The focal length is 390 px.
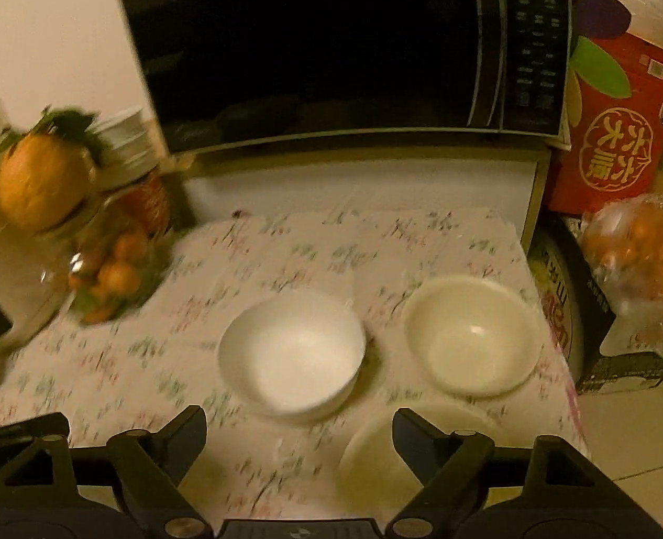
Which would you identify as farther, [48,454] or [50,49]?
[50,49]

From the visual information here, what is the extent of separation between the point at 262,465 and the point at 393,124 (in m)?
0.34

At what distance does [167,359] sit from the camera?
0.33m

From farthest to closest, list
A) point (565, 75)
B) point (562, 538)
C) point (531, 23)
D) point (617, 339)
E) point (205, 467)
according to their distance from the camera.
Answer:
1. point (617, 339)
2. point (565, 75)
3. point (531, 23)
4. point (205, 467)
5. point (562, 538)

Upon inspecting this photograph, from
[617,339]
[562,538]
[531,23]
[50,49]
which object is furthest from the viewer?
[617,339]

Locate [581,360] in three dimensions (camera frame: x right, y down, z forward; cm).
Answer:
(42.1, 13.5, 53.9)

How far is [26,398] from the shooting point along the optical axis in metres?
0.30

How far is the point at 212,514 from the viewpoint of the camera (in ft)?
0.74

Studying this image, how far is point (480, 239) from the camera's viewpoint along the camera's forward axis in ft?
1.40

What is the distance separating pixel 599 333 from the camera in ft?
1.59

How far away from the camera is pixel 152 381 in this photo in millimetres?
315

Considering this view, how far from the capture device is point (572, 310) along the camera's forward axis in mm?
569

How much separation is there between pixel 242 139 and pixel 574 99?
400mm

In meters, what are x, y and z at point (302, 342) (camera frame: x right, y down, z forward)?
(-0.025, 0.063, 0.328)

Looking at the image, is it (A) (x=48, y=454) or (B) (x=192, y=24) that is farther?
(B) (x=192, y=24)

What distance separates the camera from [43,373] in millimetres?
324

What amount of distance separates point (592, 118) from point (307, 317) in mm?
528

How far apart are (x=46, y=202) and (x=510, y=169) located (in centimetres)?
51.7

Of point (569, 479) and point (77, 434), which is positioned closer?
point (569, 479)

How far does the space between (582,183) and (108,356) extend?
2.384ft

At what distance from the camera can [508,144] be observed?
43.7cm

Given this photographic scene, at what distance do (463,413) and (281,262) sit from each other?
0.852 ft

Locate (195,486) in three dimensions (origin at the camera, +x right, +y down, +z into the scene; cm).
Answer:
(-10.0, 15.9, 24.3)
